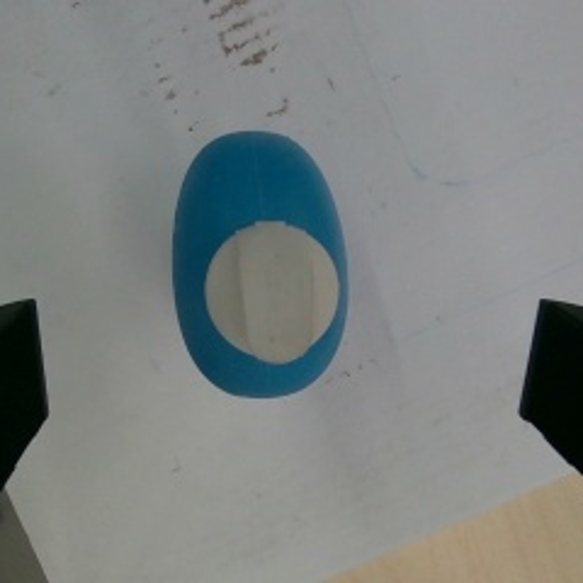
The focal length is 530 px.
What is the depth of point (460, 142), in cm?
31.8
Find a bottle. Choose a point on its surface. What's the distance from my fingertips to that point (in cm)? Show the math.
Where the fingertips would meet: pixel (276, 321), depth ≈ 11.2 cm
Bottle: pixel (261, 263), depth ≈ 12.6 cm
Forward = object depth − fingertip depth = 12.6 − 11.2 = 1.4 cm
Right of the fingertips ≈ -0.3 cm
Down from the fingertips ≈ -1.3 cm
Total distance = √(forward² + right² + down²) = √(1.4² + (-0.3)² + (-1.3)²) = 1.9 cm
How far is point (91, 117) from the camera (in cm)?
30.9
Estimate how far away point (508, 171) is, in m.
0.320
